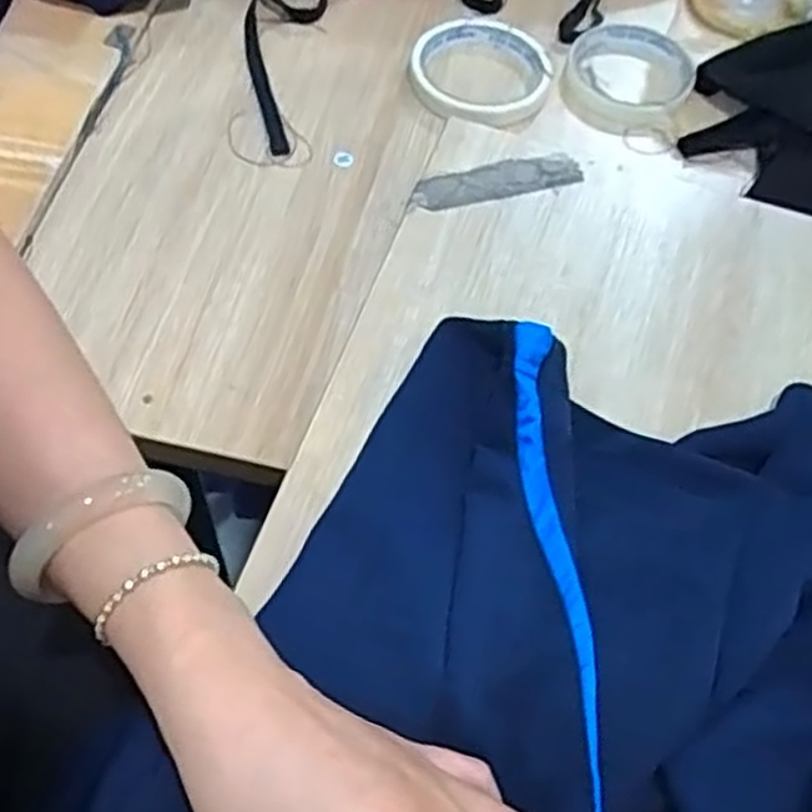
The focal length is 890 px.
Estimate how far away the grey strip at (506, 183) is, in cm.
51.4
